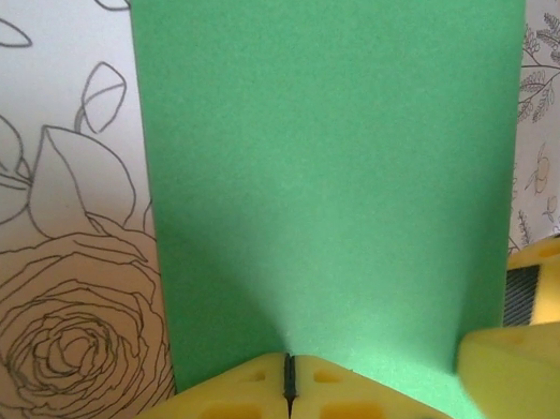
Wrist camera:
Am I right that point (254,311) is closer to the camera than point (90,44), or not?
No.
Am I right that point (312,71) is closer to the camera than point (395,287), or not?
Yes.
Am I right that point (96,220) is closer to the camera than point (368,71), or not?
Yes.
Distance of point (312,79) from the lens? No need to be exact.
It's roughly 8 centimetres from the lens.
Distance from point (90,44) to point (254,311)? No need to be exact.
Approximately 6 centimetres.
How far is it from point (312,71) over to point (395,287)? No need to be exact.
6 centimetres or so.
